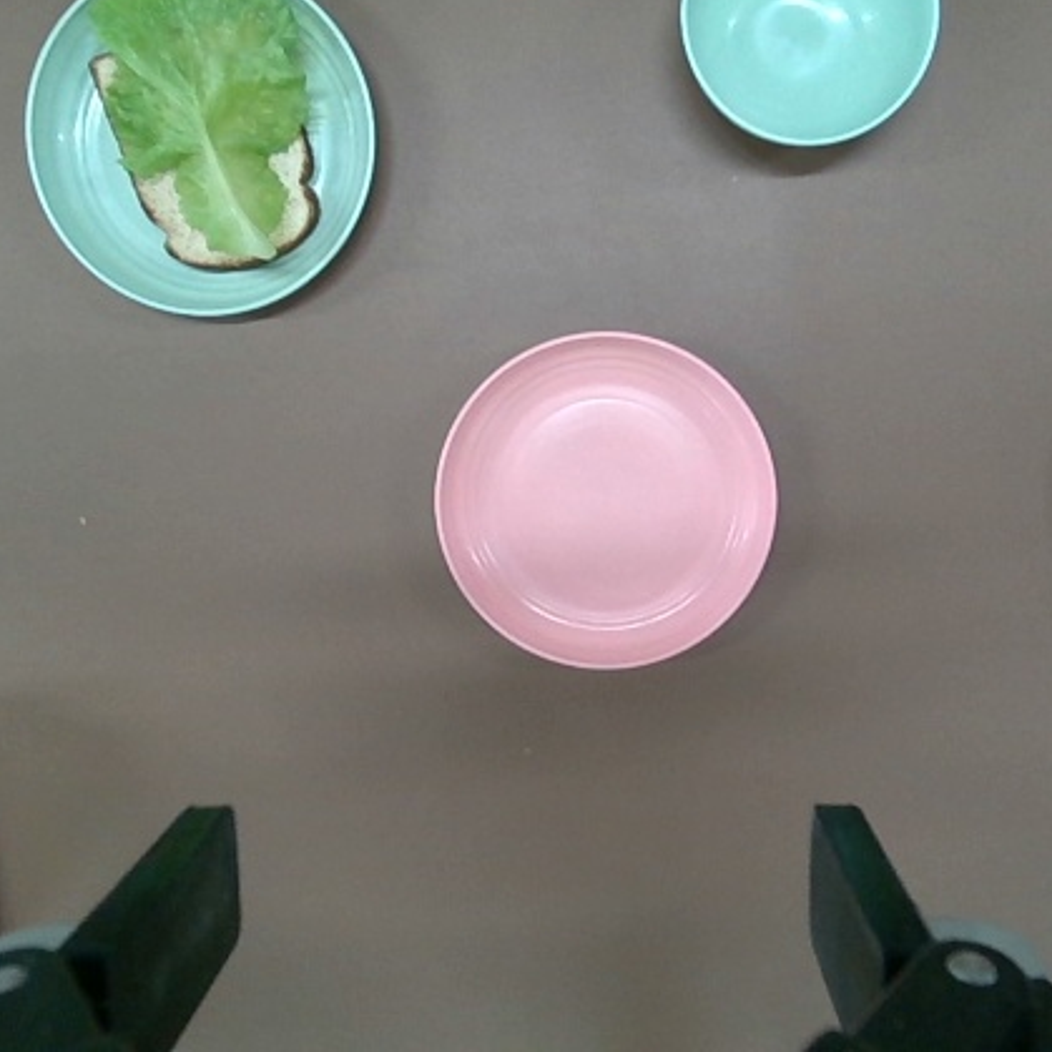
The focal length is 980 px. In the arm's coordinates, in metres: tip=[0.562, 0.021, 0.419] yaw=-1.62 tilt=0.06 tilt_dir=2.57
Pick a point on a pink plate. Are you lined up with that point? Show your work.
Pink plate: pixel (606, 485)
Spot straight below the gripper: (592, 464)
Offset right in the picture ≈ 0.009 m
Offset up in the picture ≈ -0.013 m
Picture right, in the arm's axes = (cos(yaw), sin(yaw)) = (cos(-1.62), sin(-1.62)) = (-0.049, -0.999)
Picture up, in the arm's axes = (-sin(yaw), cos(yaw)) = (0.999, -0.049)
Move = offset right × picture right + offset up × picture up = 0.009 × (-0.049, -0.999) + (-0.013) × (0.999, -0.049) = (-0.013, -0.008) m
Target = tip + move = (0.562, 0.021) + (-0.013, -0.008) = (0.549, 0.013) m
Distance to move = √((-0.013)² + (-0.008)²) = 0.015 m
Lined up (within 0.02 m)? 0.015 < 0.02, so yes
